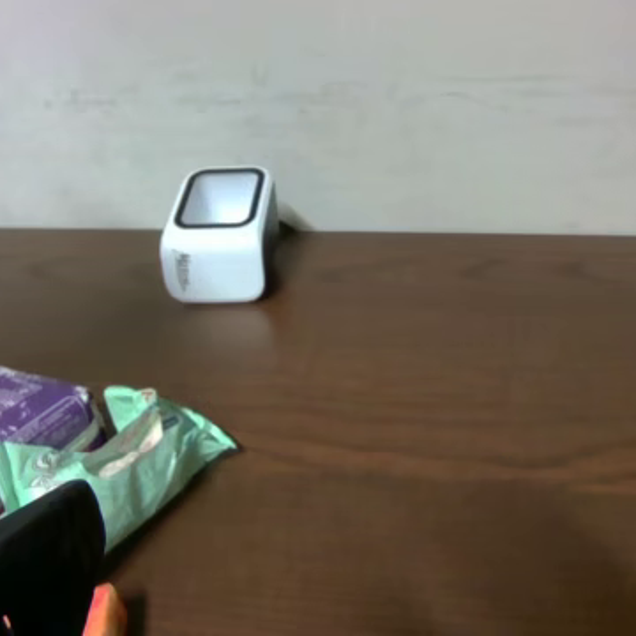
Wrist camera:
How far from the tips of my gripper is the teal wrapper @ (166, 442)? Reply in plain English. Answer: From the end effector fingertips to the teal wrapper @ (166, 442) it is 235 mm.
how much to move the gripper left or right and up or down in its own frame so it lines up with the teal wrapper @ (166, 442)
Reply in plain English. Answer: In the gripper's frame, pointing the fingers straight at the teal wrapper @ (166, 442) calls for a shift of 111 mm left and 114 mm down.
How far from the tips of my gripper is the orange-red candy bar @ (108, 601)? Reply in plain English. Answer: From the end effector fingertips to the orange-red candy bar @ (108, 601) it is 202 mm.
